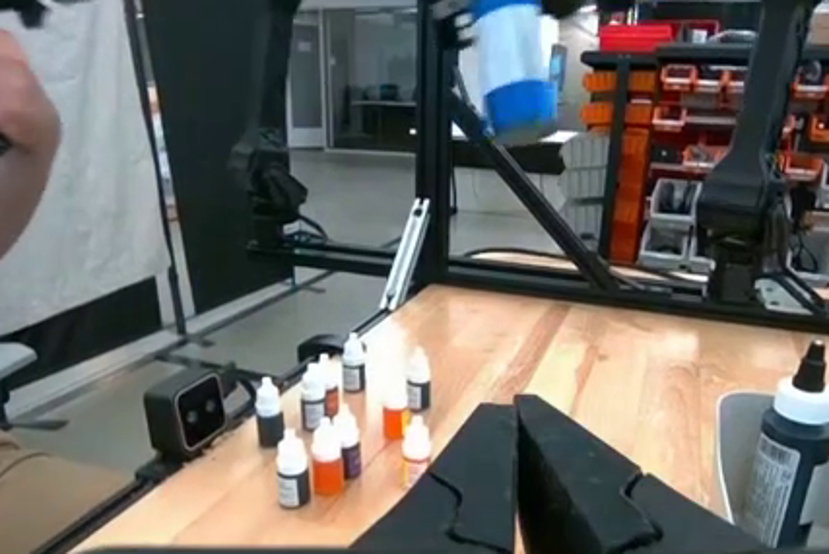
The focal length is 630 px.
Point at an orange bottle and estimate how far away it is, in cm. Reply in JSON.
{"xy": [325, 446], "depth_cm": 38.6}
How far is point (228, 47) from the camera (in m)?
2.762
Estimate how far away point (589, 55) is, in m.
2.501
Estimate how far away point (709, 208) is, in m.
0.679
